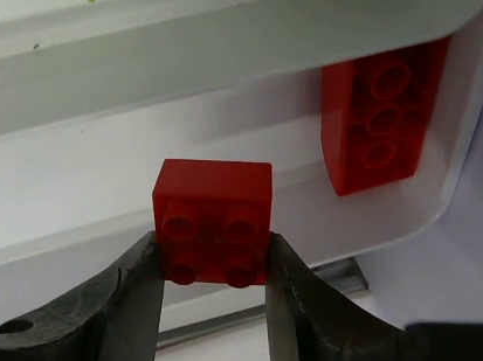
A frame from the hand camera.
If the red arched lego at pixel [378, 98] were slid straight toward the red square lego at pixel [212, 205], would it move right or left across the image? Left
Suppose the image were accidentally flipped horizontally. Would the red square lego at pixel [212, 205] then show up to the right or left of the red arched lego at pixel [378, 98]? Right
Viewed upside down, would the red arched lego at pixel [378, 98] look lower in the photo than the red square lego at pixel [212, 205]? Yes
